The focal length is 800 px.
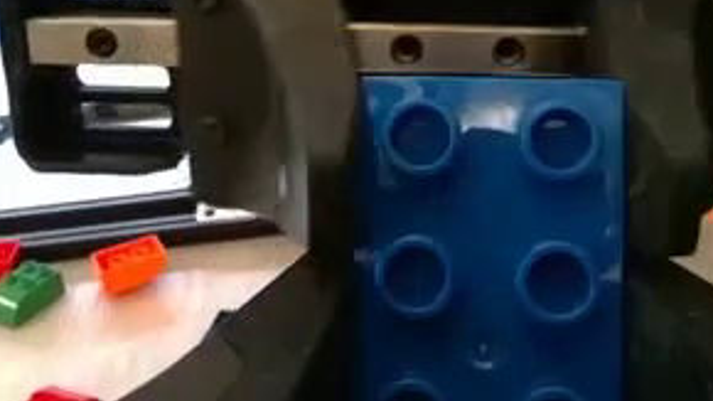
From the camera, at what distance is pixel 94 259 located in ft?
1.93

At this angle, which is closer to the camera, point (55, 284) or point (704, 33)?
point (704, 33)

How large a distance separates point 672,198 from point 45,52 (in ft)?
0.40

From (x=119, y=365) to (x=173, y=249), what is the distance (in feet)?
0.45

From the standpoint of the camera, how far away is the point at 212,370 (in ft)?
0.23

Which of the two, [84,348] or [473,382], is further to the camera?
[84,348]

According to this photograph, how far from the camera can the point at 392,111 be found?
0.297 feet

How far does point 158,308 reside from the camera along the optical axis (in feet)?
1.85

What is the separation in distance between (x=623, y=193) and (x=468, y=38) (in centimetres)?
6.9

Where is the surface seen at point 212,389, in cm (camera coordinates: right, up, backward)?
(-1.2, -1.6, -6.8)

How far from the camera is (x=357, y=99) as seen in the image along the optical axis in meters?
0.09

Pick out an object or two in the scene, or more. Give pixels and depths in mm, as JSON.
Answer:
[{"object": "blue block", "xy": [485, 311], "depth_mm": 89}]

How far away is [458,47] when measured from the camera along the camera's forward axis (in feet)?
0.50

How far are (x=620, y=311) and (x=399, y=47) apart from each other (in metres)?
0.08

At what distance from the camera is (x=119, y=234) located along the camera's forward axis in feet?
2.08

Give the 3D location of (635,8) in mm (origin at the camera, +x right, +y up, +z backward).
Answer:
(45, 31, -124)

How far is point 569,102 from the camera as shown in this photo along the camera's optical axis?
0.09 m

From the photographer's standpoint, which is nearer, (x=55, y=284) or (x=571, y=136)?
(x=571, y=136)
